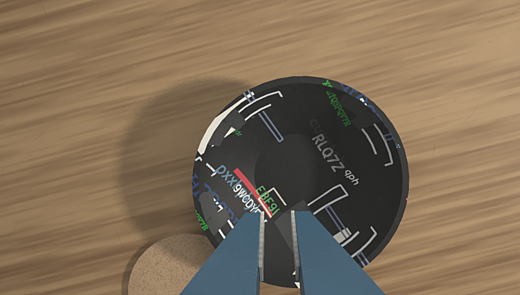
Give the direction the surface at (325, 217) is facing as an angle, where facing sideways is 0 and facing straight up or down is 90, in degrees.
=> Around 50 degrees.
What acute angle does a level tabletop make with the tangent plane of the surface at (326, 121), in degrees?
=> Around 41 degrees.
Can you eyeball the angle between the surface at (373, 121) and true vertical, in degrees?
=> Around 36 degrees.
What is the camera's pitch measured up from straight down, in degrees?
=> Around 8 degrees.
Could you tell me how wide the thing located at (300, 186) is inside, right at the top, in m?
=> Around 0.130 meters.
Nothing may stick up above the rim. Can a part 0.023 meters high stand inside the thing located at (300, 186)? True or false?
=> True.
